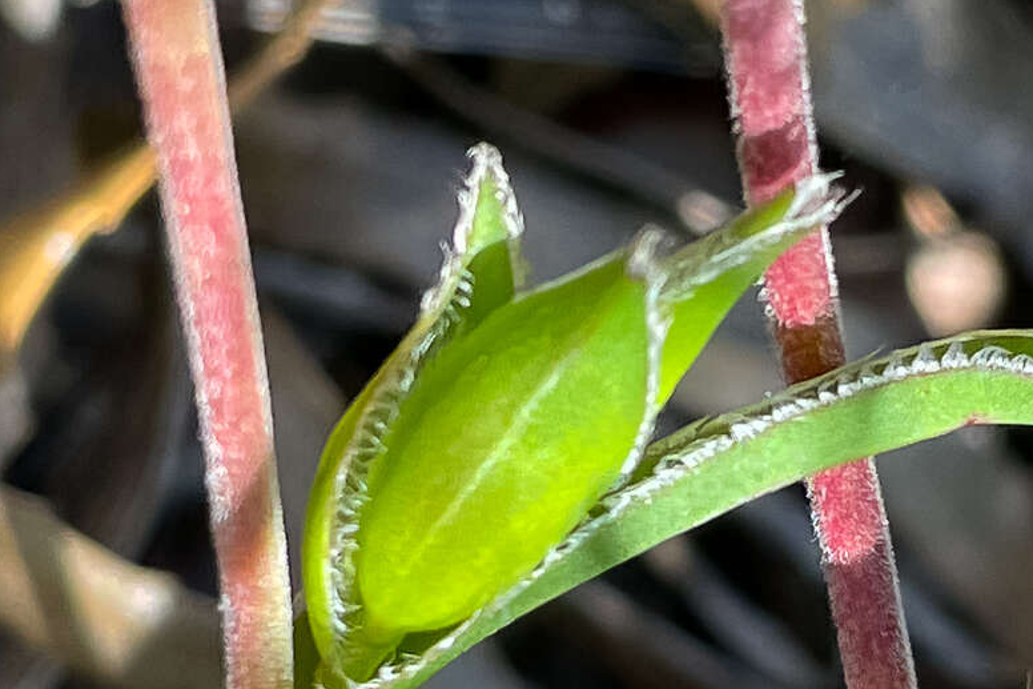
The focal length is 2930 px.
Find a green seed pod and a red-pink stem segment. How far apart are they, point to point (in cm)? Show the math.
Green seed pod: at (510, 417), depth ≈ 9.3 cm
Red-pink stem segment: at (869, 657), depth ≈ 10.7 cm
Difference across the image ≈ 1.6 cm
Depth difference = 10.7 − 9.3 = 1.4 cm
Straight-line distance = √(difference across the image² + depth difference²) = √(1.6² + 1.4²) = 2.1 cm
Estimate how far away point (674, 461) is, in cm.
9.6
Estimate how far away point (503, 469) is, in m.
0.093
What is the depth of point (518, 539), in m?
0.095
